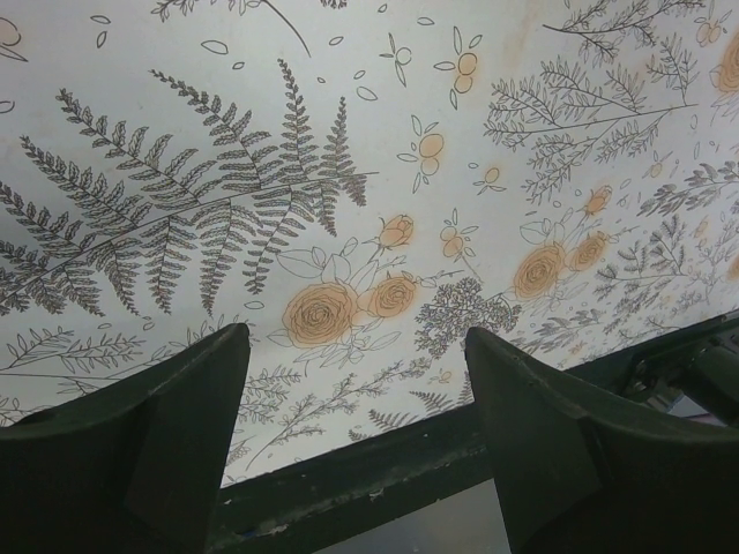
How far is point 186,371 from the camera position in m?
0.101

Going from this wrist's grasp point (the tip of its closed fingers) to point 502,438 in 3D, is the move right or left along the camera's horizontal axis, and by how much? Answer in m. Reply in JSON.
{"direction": "right", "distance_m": 0.037}

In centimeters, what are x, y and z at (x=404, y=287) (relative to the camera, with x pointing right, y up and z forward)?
(2.4, -0.4, 24.7)

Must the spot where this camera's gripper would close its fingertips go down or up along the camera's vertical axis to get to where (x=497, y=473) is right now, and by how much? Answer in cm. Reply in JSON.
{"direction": "down", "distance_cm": 3.2}

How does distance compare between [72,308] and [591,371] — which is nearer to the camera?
[72,308]

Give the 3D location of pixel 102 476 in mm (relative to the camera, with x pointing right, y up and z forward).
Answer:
(-38, -29, 67)

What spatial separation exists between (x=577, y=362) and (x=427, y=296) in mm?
194

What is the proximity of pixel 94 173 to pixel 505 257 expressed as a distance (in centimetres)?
21.1

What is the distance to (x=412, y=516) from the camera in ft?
1.296

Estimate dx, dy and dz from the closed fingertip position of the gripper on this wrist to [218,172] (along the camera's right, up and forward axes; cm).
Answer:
(-5.3, 6.0, 2.5)

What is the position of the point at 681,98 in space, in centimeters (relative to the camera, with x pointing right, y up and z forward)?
(18.6, 10.6, 25.9)

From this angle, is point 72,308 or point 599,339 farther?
point 599,339

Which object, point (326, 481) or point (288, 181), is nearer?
point (288, 181)

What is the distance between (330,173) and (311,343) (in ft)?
0.303

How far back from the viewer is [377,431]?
30.6 cm

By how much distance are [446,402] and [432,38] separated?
23.4cm

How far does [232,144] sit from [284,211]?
0.036 meters

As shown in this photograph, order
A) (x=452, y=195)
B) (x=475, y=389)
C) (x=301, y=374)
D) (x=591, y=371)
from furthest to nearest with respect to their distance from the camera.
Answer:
(x=591, y=371) → (x=301, y=374) → (x=452, y=195) → (x=475, y=389)

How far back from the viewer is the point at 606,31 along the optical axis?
0.214m

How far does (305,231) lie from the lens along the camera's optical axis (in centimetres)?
20.3

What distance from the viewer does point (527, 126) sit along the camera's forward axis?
8.80 inches

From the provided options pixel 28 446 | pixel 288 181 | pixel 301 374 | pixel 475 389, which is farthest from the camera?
pixel 301 374

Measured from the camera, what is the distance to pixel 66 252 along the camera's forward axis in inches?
6.54

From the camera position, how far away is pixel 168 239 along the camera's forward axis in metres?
0.179

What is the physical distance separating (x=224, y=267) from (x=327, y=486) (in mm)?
197

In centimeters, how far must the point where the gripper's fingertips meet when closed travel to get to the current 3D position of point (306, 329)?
8.8

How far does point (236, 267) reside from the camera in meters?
0.198
